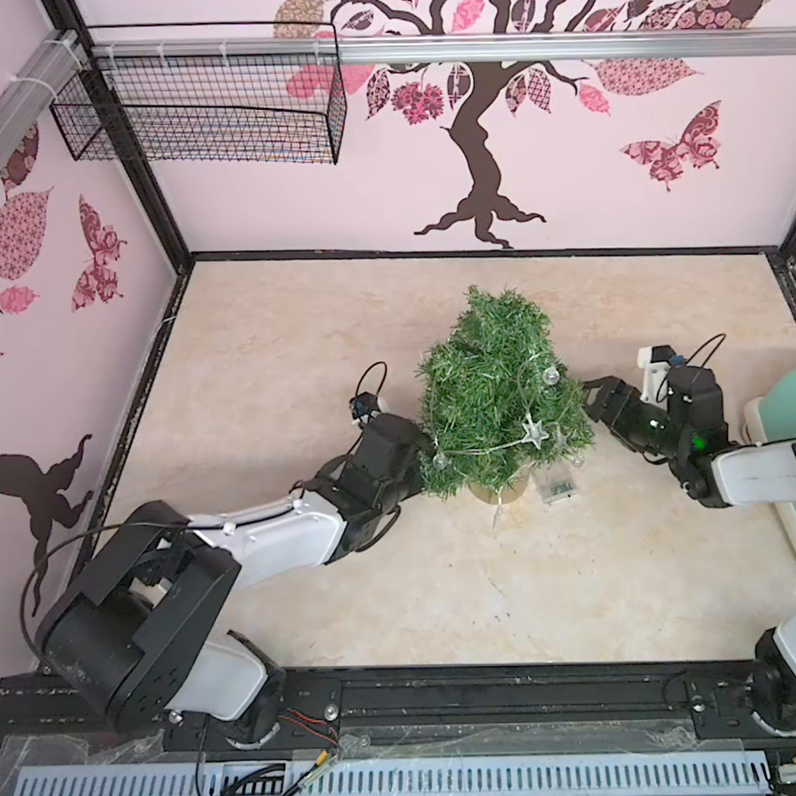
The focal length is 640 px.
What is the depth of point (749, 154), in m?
1.159
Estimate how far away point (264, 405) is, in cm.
102.2
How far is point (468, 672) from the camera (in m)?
0.789
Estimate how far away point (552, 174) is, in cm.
117.3
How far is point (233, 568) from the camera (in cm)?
46.0
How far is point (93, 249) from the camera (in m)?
0.993
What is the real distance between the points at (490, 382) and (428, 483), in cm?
15.6
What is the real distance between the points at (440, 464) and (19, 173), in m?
0.655
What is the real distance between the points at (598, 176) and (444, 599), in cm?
75.9
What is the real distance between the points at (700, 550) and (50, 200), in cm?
101.6
